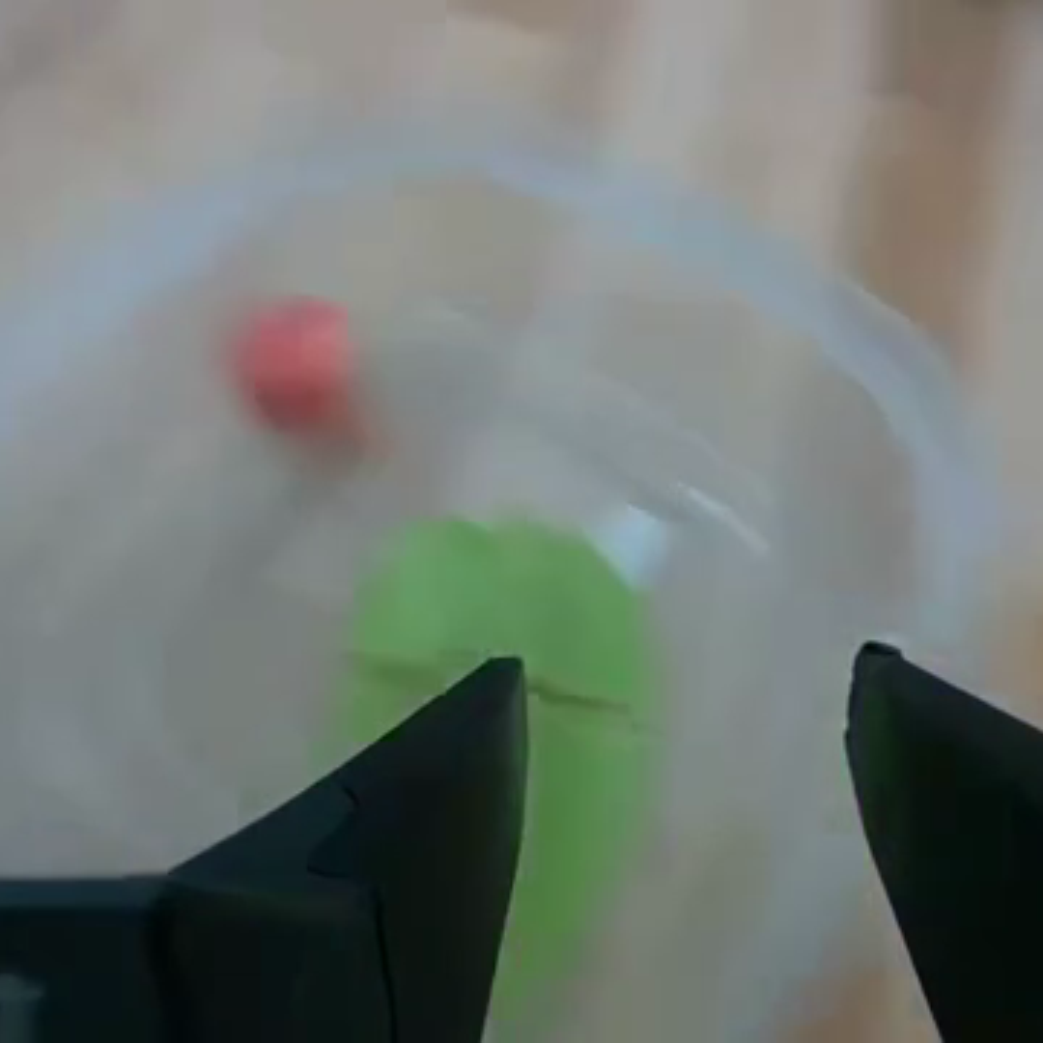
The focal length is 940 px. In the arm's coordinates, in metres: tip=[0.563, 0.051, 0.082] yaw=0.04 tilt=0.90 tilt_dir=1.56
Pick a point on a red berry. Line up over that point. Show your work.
Red berry: pixel (291, 360)
Going straight down, the gripper lands at: (625, 846)
Error right in the picture: about -0.070 m
Error up in the picture: about 0.089 m
Picture right, in the arm's axes = (cos(yaw), sin(yaw)) = (cos(0.04), sin(0.04)) = (0.999, 0.040)
Picture up, in the arm's axes = (-sin(yaw), cos(yaw)) = (-0.040, 0.999)
Move = error right * picture right + error up * picture up = -0.070 * (0.999, 0.040) + 0.089 * (-0.040, 0.999) = (-0.073, 0.086) m
New position = tip + move = (0.563, 0.051) + (-0.073, 0.086) = (0.490, 0.137) m
Distance to move = sqrt((-0.073)^2 + 0.086^2) = 0.113 m
Lined up before the move (within 0.02 m)? 0.113 >= 0.02, so no
